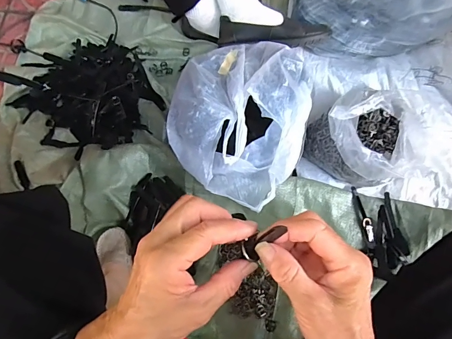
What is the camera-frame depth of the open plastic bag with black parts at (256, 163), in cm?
67.3
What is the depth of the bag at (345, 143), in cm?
68.6
